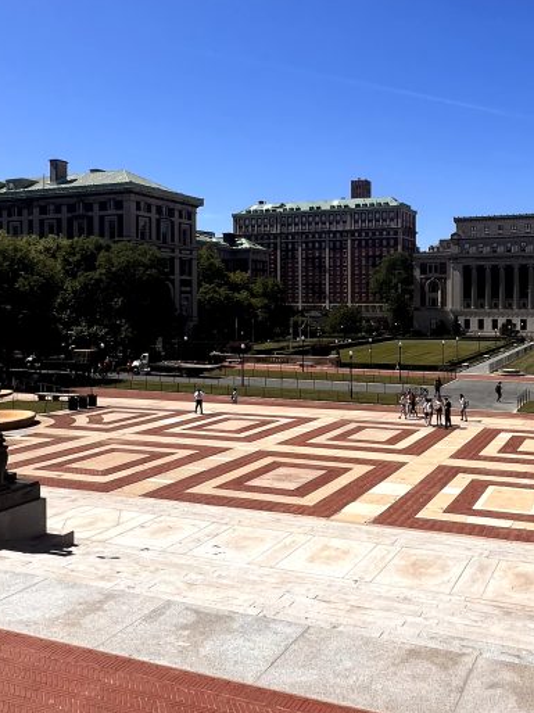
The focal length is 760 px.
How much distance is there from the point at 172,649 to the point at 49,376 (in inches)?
1799

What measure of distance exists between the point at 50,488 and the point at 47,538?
5.85 m

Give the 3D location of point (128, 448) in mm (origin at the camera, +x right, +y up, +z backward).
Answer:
(-5230, -3625, -31548)

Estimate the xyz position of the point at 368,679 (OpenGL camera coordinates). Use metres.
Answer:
(1.51, -4.58, -10.97)

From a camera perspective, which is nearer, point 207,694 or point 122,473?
point 207,694

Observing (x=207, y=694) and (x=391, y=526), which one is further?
(x=391, y=526)

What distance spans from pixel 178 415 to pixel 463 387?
891 inches

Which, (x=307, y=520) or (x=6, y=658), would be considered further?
(x=307, y=520)

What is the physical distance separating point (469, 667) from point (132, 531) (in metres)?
10.3

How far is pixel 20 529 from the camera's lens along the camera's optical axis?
1921 centimetres

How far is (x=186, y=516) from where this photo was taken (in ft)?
68.4

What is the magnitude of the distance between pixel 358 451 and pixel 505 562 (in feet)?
45.8

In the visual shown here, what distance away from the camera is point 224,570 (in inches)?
639

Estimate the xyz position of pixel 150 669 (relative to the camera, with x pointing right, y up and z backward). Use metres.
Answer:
(-1.58, -4.54, -11.74)

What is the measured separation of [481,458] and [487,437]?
16.5 feet

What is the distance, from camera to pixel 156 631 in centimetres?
1298

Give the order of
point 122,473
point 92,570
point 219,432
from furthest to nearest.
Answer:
point 219,432 → point 122,473 → point 92,570

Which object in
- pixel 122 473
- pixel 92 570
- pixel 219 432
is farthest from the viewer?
pixel 219 432

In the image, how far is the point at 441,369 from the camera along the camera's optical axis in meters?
64.8

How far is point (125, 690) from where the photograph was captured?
11169mm

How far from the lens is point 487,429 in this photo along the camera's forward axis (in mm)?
35614

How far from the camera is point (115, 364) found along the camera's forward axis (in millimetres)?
65195

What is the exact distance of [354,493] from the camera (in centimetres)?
2336
